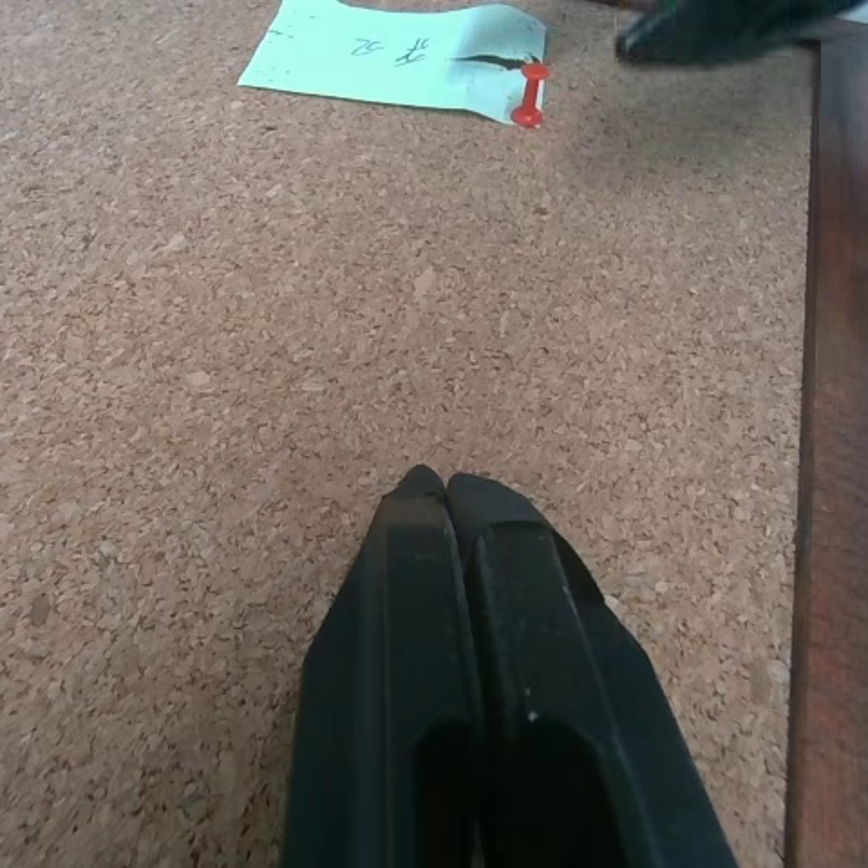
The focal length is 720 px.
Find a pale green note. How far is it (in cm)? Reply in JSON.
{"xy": [324, 46], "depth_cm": 18.9}
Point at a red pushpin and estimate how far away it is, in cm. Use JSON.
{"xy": [525, 116], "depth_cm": 17.3}
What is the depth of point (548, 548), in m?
0.08
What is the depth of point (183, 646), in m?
0.09
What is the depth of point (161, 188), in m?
0.15
